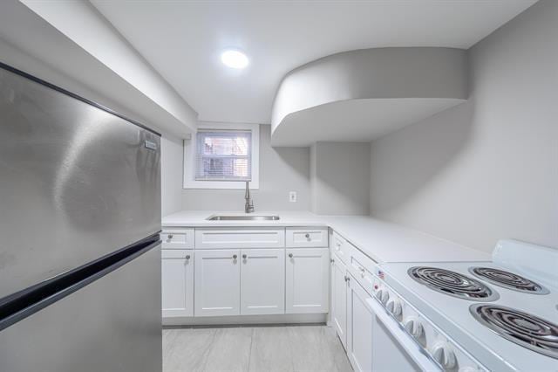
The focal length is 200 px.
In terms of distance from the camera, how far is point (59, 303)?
1.51ft

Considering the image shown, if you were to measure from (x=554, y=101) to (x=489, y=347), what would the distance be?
0.99 meters

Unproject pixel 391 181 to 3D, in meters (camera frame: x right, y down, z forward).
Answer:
(1.03, -0.04, 1.86)

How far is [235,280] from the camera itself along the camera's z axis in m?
1.76

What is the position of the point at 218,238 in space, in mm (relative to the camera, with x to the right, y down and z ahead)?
(-533, 464, 1771)

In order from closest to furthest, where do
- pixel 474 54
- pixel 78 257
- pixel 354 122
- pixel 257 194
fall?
pixel 78 257
pixel 474 54
pixel 354 122
pixel 257 194

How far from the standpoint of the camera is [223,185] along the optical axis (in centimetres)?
247

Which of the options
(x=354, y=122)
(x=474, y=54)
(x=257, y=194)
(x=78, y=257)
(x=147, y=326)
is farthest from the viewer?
(x=257, y=194)

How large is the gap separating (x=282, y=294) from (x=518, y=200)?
163cm

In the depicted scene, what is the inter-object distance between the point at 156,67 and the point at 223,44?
57 cm

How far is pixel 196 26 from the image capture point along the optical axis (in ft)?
3.30

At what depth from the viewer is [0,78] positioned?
1.23ft

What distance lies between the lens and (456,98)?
1.15 m

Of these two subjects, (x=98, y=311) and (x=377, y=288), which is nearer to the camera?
(x=98, y=311)

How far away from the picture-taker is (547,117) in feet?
2.68

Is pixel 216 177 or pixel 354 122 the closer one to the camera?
pixel 354 122

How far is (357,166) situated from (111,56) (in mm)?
2171

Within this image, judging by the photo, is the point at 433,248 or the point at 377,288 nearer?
the point at 377,288

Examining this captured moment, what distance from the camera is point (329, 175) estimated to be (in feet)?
7.39

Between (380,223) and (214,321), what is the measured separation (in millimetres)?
1724

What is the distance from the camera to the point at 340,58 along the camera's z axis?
1.20 meters

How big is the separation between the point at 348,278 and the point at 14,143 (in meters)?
1.56

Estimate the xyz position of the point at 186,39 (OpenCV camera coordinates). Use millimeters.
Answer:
(-504, -793, 1095)
